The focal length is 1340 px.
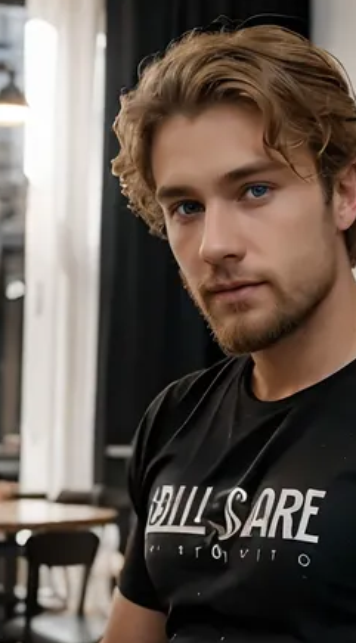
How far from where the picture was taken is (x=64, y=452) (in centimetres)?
528

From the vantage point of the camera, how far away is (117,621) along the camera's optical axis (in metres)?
1.40

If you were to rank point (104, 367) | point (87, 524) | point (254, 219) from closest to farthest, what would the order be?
point (254, 219), point (87, 524), point (104, 367)

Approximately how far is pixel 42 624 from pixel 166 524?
2901 millimetres

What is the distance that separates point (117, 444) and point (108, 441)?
1.4 inches

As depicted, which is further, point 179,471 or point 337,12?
point 337,12

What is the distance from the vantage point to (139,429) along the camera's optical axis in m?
1.49

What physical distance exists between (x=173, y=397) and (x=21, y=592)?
3713 millimetres

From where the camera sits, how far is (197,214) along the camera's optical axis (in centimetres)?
129

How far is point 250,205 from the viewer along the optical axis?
1257 millimetres

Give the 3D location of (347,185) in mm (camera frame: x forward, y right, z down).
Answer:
(1370, 173, -138)

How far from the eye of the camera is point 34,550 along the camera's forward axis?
4139 millimetres

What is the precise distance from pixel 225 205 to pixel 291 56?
0.17 metres

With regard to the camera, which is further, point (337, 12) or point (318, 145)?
point (337, 12)

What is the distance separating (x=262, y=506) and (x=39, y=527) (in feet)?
10.5

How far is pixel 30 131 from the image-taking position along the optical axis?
5430 mm

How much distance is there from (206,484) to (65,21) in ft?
14.3

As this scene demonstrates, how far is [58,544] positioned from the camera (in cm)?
415

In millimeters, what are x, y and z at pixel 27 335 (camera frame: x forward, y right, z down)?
(5378, -599, 58)

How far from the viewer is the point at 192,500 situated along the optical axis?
128cm

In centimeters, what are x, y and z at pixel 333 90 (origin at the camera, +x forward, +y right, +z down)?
(134, 15, -23)

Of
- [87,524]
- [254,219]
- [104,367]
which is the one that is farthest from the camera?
[104,367]
